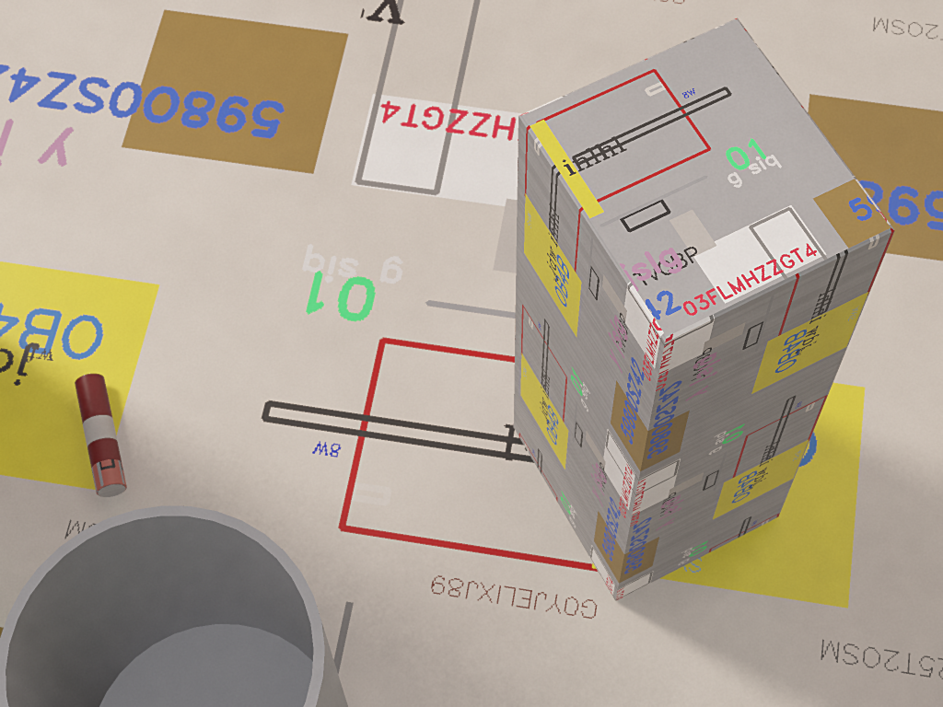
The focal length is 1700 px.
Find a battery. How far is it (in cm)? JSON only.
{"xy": [100, 435], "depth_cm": 58.8}
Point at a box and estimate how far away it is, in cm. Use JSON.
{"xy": [681, 299], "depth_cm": 40.1}
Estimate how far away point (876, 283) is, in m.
0.622
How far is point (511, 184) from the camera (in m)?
0.643
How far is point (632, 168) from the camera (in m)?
0.417
